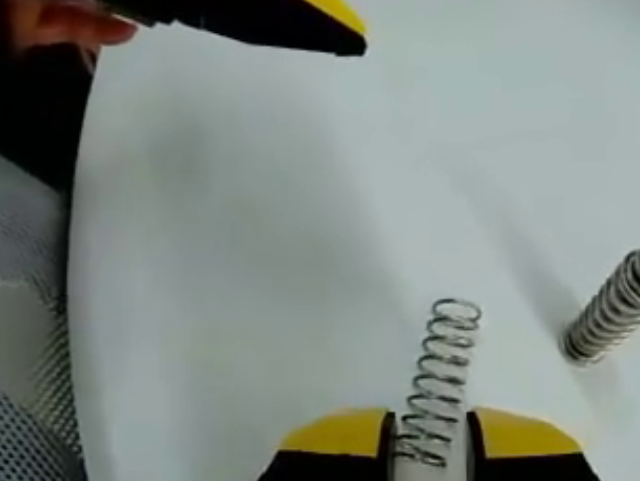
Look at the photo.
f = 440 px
Need depth of the spot at (203, 243) from the camera.
17.6 cm.
Report the depth value at the spot at (224, 220).
18.0 cm.
I'd like to know which is nearer the camera: the spot at (584, 5) or the spot at (245, 252).
The spot at (245, 252).
What's the range from the camera to the spot at (379, 452)?
8.7 cm.
Please tell me the depth of the spot at (341, 143) as seen from the camera.
19.2 cm.
Any idea how far the spot at (341, 143) is from the spot at (379, 452)?
13.7 cm.
Estimate depth: the spot at (153, 65).
26.0 cm.
